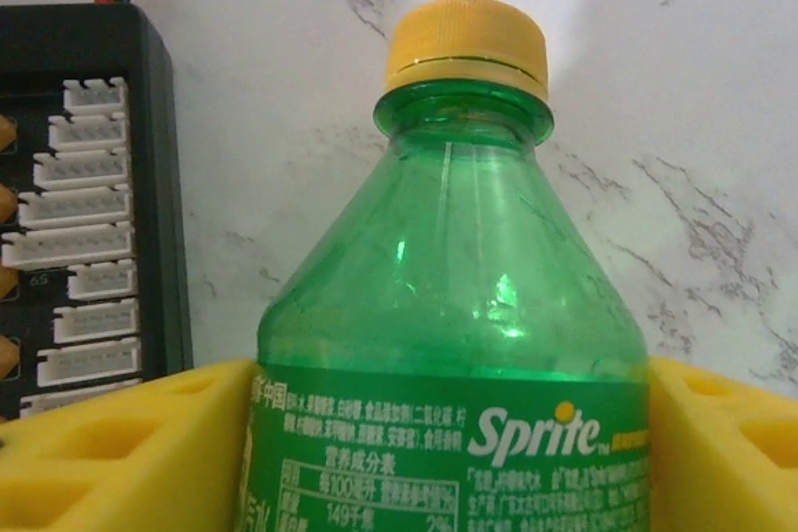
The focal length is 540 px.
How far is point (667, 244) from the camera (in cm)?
13.7
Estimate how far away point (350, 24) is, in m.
0.132
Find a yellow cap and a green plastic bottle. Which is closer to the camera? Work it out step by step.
Yellow cap: pixel (450, 37), depth ~ 9.4 cm
Green plastic bottle: pixel (450, 384), depth ~ 6.9 cm
Depths: 6.9 < 9.4
Answer: green plastic bottle
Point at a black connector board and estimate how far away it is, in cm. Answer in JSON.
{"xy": [92, 274], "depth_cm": 9.3}
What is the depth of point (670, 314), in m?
0.133
